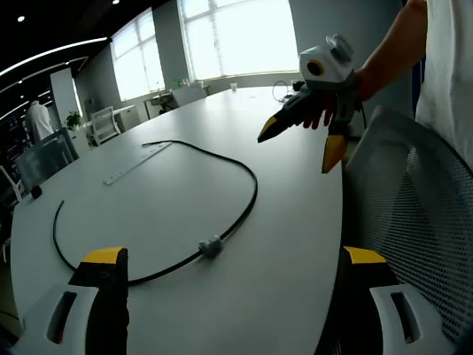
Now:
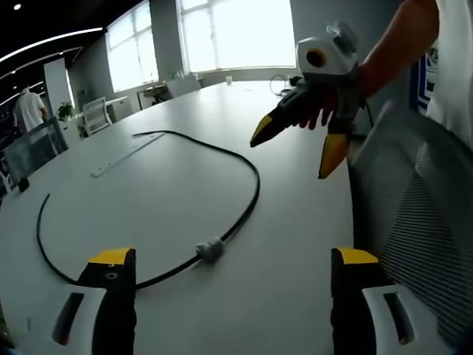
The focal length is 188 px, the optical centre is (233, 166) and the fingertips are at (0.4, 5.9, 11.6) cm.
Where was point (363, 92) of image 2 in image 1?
[359, 97]
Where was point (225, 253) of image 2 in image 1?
[223, 249]
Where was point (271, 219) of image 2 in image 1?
[270, 219]
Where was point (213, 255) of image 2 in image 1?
[212, 251]
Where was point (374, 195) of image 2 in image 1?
[366, 194]
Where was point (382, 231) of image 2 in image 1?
[373, 229]
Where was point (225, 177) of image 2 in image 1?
[227, 183]
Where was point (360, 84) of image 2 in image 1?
[354, 91]
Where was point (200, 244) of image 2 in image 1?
[202, 242]
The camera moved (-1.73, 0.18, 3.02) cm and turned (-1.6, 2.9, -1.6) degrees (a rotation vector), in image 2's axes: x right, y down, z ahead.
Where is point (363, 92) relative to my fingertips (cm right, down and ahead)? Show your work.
In image 1: (359, 97)
Lens distortion: too large to triangulate
Depth ≈ 19.7 cm
Right of the camera ≈ 17.9 cm
Down from the camera ≈ -10.2 cm
From the fingertips = (right, down, depth) − fingertips = (17.9, -10.2, 19.7) − (0.4, 5.9, 11.6) = (17.5, -16.1, 8.1) cm
Between the fingers? no
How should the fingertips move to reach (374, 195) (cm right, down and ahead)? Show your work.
In image 1: (366, 194)
Lens distortion: too large to triangulate
Depth ≈ 23.7 cm
Right of the camera ≈ 22.7 cm
Down from the camera ≈ 4.6 cm
From the fingertips = (right, down, depth) − fingertips = (22.7, 4.6, 23.7) − (0.4, 5.9, 11.6) = (22.3, -1.3, 12.1) cm
Between the fingers? no
